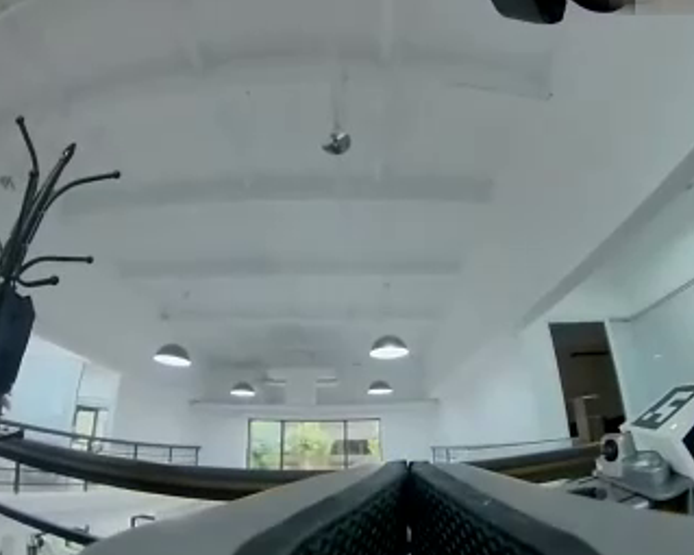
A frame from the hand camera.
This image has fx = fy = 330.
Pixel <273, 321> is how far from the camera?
6.268 meters
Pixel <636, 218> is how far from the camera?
1.791 meters
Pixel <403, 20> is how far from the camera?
2.295 meters
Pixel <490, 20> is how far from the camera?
2.180 meters
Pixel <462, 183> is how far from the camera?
3.782 meters
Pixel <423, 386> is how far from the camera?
6.994 meters
